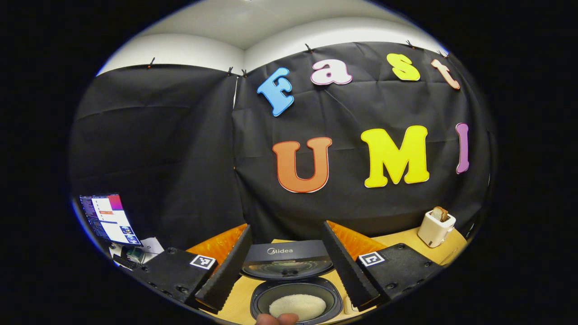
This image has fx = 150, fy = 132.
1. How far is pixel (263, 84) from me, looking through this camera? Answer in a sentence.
The range from the camera to pixel (263, 84) is 768 mm.
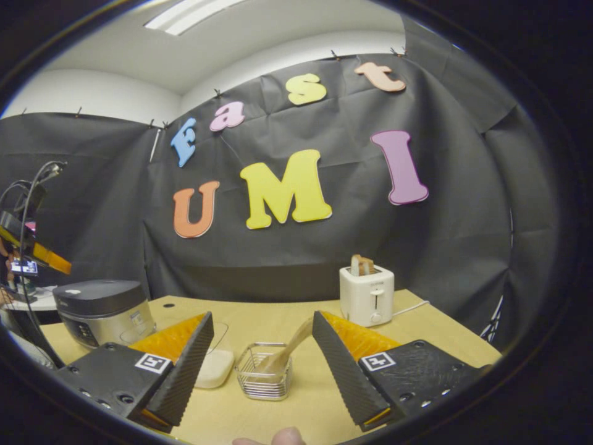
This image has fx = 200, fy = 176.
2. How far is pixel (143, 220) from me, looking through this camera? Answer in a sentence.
The range from the camera to pixel (143, 220) is 1031 mm.
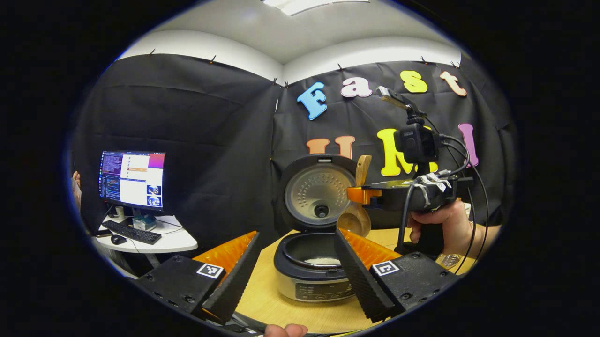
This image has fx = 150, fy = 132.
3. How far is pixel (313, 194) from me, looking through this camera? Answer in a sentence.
The range from the camera to pixel (313, 194) is 379 mm.
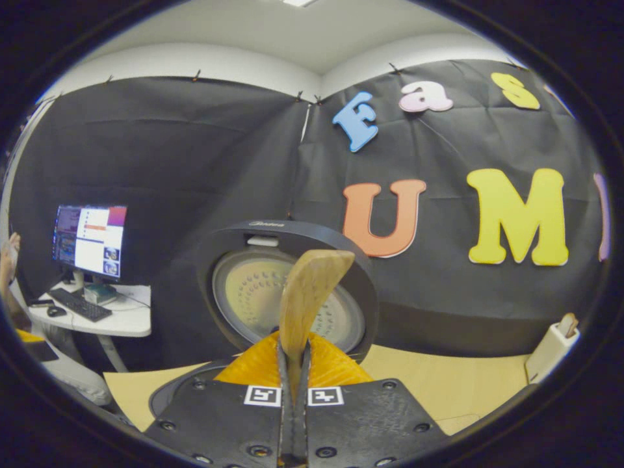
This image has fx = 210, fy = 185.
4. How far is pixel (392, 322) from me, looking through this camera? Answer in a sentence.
The range from the camera to pixel (392, 322) is 625 mm.
